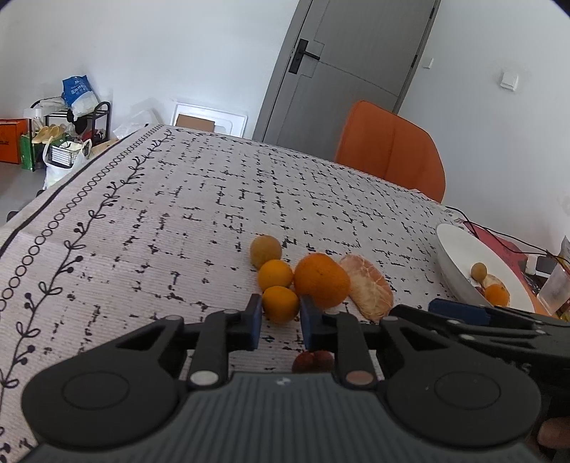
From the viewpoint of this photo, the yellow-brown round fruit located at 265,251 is 20.2 centimeters away.
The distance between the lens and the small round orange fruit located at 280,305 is 14.8 centimeters.
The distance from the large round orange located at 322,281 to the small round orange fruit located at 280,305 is 4.3 centimeters.
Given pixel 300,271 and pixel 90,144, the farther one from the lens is pixel 90,144.
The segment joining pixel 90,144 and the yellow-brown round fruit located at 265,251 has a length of 156.1 centimeters.
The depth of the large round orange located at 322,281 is 17.8 centimeters.
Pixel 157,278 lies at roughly 16.5 centimeters from the camera.
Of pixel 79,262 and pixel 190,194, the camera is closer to pixel 79,262.
